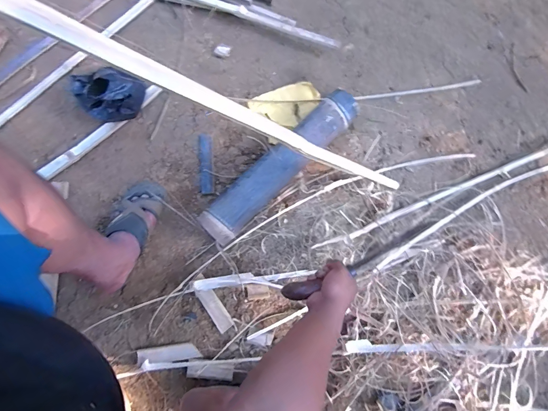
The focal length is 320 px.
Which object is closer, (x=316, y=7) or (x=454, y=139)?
(x=454, y=139)

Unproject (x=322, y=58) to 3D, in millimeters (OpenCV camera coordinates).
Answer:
(139, -423, 913)

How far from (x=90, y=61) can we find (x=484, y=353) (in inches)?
49.33

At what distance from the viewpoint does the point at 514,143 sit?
823 mm

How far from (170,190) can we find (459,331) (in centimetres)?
74.5

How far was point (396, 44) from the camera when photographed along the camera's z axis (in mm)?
911

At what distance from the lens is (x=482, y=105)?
0.858 meters

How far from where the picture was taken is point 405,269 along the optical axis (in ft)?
2.407

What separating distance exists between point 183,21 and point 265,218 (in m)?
0.670

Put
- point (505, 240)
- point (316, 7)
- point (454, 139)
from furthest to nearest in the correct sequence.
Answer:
1. point (316, 7)
2. point (454, 139)
3. point (505, 240)

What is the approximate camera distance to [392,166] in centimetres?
80.4

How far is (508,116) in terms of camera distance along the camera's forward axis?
848 mm

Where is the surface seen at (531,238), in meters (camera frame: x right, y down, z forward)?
(0.617, 0.080, 0.761)

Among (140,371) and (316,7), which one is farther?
(316,7)

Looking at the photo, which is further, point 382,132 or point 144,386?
point 382,132

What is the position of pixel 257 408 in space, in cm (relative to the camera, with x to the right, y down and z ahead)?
(-1.8, 22.9, 35.9)

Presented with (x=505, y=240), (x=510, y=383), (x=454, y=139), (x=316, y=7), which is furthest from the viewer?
(x=316, y=7)

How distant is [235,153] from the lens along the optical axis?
0.845 metres

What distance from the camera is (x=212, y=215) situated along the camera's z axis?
2.311ft

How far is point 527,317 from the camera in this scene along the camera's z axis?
2.251 feet

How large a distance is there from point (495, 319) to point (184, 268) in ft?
2.329

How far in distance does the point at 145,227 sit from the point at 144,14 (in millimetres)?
689

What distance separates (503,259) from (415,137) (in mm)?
355
